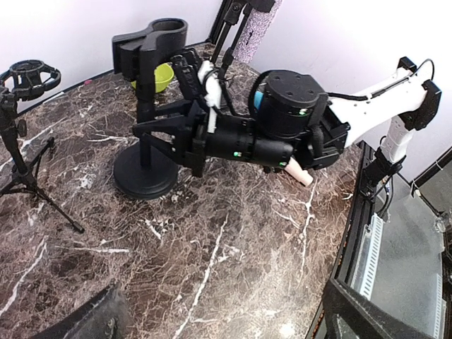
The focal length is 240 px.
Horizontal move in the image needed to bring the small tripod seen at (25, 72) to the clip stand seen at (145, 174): right.
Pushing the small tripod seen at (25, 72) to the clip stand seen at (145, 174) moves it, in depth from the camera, farther
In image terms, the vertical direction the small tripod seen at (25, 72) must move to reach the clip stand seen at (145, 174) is down.
